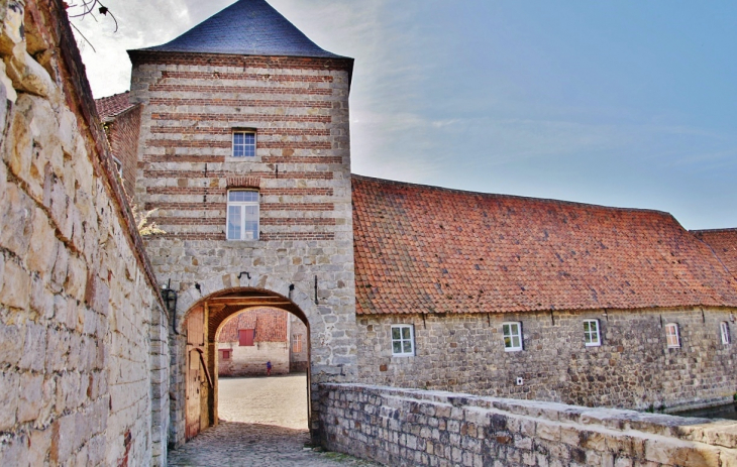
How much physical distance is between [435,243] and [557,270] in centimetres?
395

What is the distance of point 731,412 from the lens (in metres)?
16.9

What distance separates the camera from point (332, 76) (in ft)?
39.0

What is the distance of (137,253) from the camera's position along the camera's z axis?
550cm

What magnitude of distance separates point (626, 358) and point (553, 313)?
288 centimetres

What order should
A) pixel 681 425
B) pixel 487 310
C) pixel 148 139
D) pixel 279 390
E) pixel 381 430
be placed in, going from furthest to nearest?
pixel 279 390, pixel 487 310, pixel 148 139, pixel 381 430, pixel 681 425

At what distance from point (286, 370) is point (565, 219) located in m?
20.4

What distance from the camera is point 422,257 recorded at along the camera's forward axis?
47.8ft

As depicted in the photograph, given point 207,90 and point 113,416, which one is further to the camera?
point 207,90

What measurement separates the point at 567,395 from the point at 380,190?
24.6 feet

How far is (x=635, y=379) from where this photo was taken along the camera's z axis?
51.7 feet

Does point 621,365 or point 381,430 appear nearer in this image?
point 381,430

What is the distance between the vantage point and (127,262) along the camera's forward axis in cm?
493

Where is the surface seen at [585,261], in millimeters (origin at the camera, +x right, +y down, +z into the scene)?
(6715, 877, 17266)

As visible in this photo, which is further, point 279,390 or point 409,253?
point 279,390

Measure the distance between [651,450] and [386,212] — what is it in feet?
39.2

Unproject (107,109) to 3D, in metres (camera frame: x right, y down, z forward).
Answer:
(-5.51, -2.62, 11.77)

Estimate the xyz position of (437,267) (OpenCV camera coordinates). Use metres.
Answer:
(1.80, 0.89, 14.49)

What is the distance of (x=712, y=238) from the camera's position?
21.8 m

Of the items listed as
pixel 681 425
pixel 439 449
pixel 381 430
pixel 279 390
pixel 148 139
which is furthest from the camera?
pixel 279 390

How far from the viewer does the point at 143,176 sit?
1103 cm

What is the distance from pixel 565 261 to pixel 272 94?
33.8 ft

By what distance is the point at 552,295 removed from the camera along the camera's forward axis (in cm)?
1528
